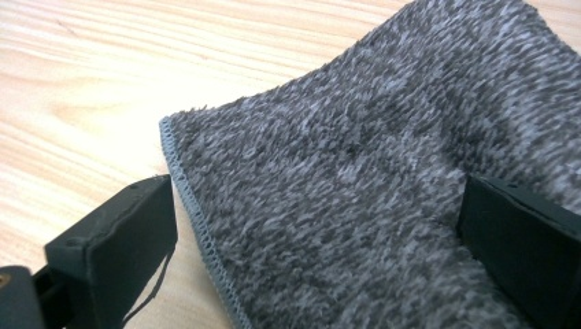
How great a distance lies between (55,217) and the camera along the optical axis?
11.5 centimetres

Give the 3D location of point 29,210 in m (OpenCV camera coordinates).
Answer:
(-0.103, 0.018, 0.117)

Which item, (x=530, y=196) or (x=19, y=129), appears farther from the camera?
(x=19, y=129)

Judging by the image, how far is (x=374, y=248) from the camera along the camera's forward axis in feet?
0.27

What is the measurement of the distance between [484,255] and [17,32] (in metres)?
0.26

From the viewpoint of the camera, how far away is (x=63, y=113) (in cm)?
14.3

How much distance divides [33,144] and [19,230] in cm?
4.2

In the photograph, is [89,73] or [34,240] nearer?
[34,240]

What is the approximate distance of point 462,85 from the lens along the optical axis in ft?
0.32

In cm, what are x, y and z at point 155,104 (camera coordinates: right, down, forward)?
(-6.5, -2.9, 14.5)

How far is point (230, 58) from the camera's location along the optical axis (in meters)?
0.16

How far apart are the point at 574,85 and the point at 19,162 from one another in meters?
0.20

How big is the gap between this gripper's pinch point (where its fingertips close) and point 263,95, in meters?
0.05

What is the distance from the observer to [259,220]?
10.2 cm

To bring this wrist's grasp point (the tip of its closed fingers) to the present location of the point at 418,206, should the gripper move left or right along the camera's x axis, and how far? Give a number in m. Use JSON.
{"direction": "right", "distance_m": 0.029}

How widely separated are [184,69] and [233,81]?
0.095 feet

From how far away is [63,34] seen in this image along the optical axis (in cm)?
17.4

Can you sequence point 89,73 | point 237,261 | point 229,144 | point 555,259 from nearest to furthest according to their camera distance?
point 555,259 → point 237,261 → point 229,144 → point 89,73

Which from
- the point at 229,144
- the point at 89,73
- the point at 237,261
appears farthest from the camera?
the point at 89,73

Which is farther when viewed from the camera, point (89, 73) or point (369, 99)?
point (89, 73)

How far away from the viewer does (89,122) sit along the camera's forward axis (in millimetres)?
140

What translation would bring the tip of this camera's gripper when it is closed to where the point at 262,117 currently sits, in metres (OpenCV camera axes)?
(-0.020, -0.026, 0.014)

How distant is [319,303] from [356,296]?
1.0 centimetres

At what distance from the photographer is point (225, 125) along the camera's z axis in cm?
12.6

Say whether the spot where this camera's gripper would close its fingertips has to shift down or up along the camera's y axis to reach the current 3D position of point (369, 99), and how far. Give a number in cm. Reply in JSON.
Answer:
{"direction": "up", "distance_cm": 3.0}

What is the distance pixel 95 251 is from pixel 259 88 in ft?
0.36

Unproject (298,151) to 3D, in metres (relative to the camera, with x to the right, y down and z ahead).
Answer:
(0.003, -0.004, 0.104)
